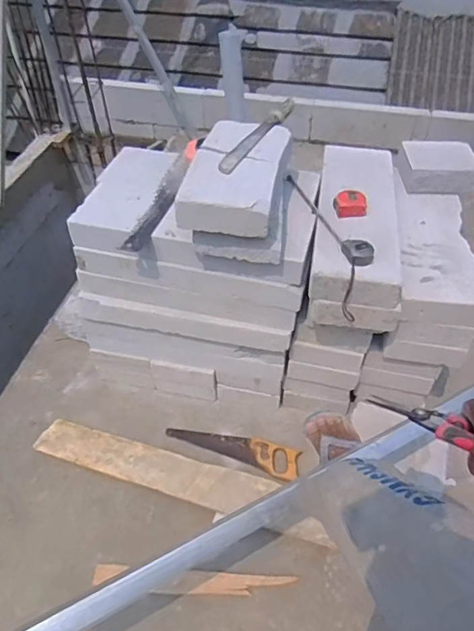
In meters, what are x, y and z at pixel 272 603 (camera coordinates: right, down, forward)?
(0.086, 0.705, 1.199)

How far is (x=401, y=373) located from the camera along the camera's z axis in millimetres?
1395

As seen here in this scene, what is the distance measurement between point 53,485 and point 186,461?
14.92 inches

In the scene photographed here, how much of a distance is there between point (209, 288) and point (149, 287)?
0.565 ft

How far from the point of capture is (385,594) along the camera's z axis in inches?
21.96

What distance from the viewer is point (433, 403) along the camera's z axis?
1.610 m

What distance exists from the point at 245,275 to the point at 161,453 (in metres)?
0.588

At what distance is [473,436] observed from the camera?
527 millimetres

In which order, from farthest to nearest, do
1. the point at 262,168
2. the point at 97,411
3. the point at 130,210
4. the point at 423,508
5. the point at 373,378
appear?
the point at 97,411, the point at 373,378, the point at 130,210, the point at 262,168, the point at 423,508

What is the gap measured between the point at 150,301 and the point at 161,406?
16.09 inches

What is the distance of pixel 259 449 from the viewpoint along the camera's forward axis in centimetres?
147.5

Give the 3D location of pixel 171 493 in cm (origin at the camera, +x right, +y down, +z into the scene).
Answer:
(-18.0, 49.0, 135.0)

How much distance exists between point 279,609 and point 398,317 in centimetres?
76.6

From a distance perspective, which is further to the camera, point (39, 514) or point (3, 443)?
point (3, 443)

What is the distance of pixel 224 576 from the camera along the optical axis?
1.229 meters

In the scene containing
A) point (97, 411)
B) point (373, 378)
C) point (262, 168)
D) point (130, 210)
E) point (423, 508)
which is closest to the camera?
point (423, 508)

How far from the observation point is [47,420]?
1574mm

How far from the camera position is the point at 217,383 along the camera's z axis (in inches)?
61.10

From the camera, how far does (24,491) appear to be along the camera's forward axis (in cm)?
138.2

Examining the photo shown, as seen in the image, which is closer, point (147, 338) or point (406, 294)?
point (406, 294)

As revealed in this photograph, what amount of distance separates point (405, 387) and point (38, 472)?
3.587ft

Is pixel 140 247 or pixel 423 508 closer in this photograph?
pixel 423 508

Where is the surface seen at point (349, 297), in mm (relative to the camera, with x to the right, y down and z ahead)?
(259, -41, 1132)
